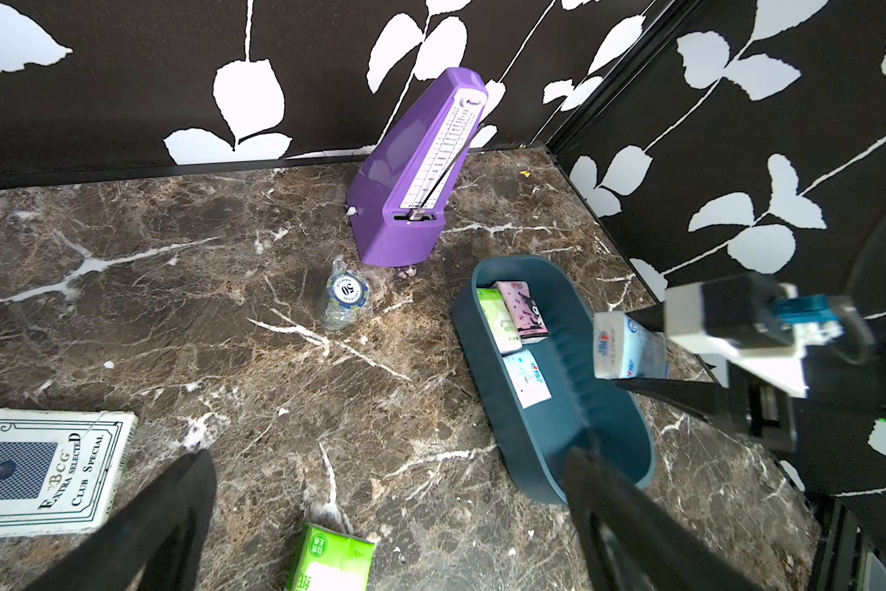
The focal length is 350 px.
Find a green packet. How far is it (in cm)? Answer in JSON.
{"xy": [332, 560], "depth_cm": 24.5}
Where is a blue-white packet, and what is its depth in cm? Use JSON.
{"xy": [624, 346], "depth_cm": 28.5}
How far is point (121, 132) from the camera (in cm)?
34.8
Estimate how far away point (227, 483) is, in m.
0.27
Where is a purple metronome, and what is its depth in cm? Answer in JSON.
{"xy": [408, 183], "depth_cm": 35.3}
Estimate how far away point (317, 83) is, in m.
0.41
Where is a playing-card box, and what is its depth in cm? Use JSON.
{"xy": [13, 470], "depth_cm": 21.1}
